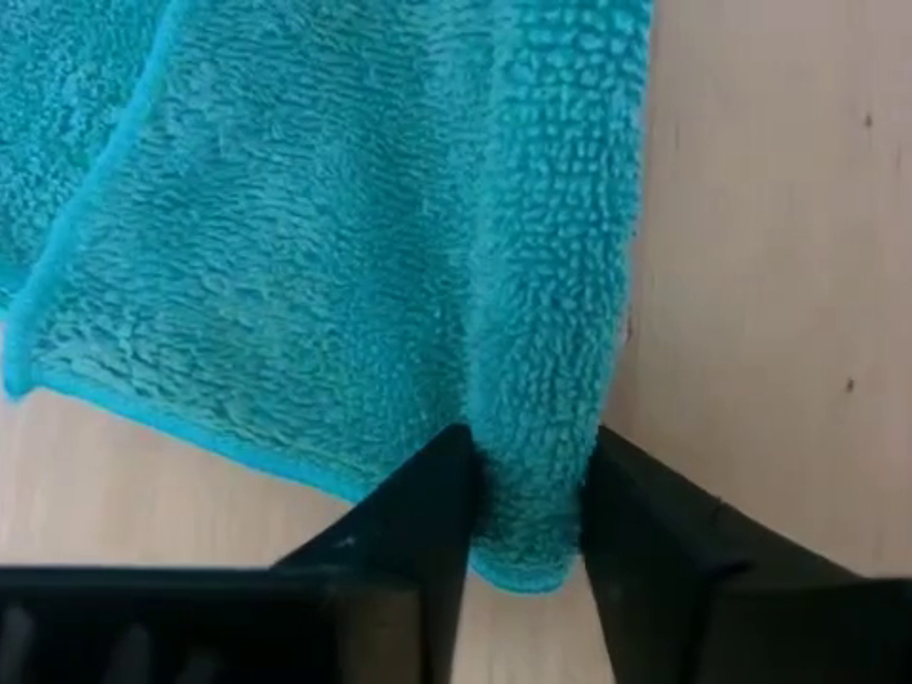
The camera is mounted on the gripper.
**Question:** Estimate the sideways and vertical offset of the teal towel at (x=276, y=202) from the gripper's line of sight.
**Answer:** 0.048 metres to the left and 0.041 metres up should do it.

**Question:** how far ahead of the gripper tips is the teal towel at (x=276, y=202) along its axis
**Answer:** 0.025 metres in the pointing direction.

